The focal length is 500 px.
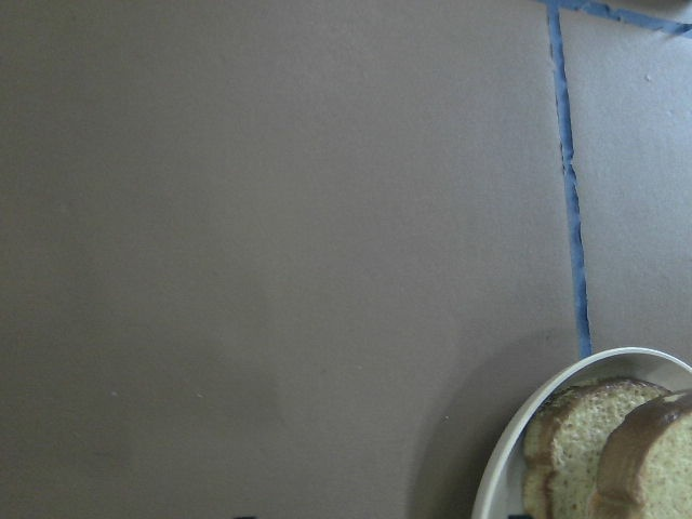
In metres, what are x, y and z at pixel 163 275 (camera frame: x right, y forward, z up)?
(-0.076, 0.208, -0.005)

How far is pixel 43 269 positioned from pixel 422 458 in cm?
18.6

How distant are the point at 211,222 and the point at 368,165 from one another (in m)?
0.082

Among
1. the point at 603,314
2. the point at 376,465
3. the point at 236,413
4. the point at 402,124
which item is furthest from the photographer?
the point at 603,314

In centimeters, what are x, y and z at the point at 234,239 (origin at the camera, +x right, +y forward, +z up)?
(-4.9, 22.1, 1.0)

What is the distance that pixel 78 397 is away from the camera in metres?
0.192

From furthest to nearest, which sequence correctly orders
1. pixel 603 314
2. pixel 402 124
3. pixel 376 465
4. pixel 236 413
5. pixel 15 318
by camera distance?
pixel 603 314
pixel 402 124
pixel 376 465
pixel 236 413
pixel 15 318

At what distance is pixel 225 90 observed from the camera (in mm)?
226

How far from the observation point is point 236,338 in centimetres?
21.7

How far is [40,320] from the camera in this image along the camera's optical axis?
190mm

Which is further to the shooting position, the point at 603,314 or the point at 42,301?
the point at 603,314

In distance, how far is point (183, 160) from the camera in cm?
21.6

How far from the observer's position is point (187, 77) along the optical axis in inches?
8.66

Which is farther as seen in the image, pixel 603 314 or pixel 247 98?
pixel 603 314

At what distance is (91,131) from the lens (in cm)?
20.3

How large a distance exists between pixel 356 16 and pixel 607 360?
21.8cm

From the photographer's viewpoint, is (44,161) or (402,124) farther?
(402,124)

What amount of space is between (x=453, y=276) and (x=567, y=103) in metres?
0.138

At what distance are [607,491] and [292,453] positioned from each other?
0.447ft

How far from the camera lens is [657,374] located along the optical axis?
27.3 cm

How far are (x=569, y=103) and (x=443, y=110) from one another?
92mm

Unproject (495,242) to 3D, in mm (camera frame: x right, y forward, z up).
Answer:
(81, 275, 11)

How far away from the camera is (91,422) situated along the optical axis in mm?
193
